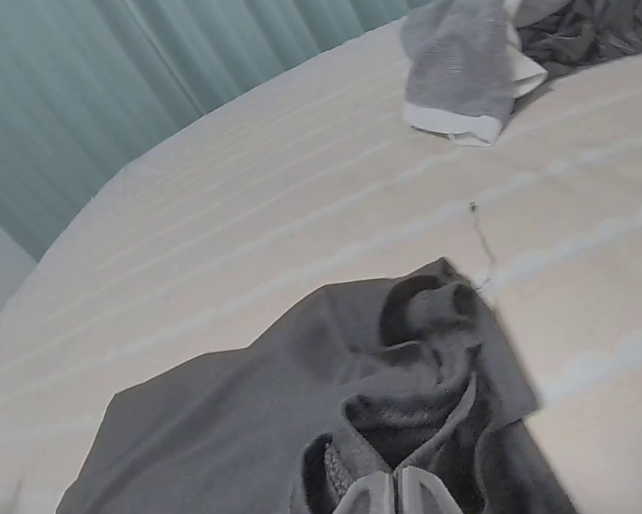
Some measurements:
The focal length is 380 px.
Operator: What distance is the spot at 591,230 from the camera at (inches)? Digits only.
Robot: 7
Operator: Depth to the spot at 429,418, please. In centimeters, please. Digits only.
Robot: 14
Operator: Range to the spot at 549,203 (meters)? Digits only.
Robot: 0.22
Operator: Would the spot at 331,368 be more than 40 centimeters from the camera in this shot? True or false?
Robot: false
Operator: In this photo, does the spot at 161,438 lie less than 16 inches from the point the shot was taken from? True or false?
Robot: true
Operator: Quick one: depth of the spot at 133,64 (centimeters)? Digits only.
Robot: 154
